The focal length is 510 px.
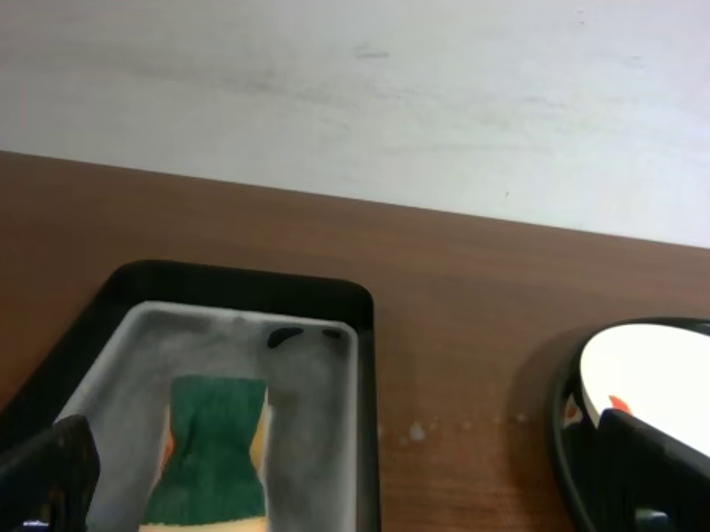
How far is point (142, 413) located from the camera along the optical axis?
0.998 feet

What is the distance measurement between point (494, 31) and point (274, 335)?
398mm

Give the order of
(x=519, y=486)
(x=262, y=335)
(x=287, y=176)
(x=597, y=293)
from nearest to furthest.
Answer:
(x=519, y=486)
(x=262, y=335)
(x=597, y=293)
(x=287, y=176)

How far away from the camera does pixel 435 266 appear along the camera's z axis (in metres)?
0.508

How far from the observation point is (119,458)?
27.5cm

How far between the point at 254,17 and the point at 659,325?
0.499m

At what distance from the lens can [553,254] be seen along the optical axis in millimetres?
562

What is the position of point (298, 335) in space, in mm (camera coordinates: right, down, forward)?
(-43, 52, 384)

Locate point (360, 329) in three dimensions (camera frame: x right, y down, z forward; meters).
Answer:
(0.004, 0.049, 0.394)

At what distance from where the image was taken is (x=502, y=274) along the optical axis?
0.510 meters

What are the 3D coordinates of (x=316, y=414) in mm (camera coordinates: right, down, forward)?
(-24, 94, 319)

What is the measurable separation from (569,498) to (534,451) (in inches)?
1.70

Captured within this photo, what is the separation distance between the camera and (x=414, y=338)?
40.3 cm

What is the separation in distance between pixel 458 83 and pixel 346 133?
0.139 meters

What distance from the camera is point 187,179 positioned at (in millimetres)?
625

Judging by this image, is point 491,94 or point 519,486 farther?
point 491,94

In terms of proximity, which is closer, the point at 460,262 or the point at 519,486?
the point at 519,486

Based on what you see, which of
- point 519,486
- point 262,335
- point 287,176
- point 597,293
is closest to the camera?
point 519,486

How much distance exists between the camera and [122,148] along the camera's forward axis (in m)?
0.631

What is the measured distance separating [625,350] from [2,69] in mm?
732

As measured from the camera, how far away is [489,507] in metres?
0.281

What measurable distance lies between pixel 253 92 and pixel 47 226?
0.263 metres

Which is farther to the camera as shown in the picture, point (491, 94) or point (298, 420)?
point (491, 94)
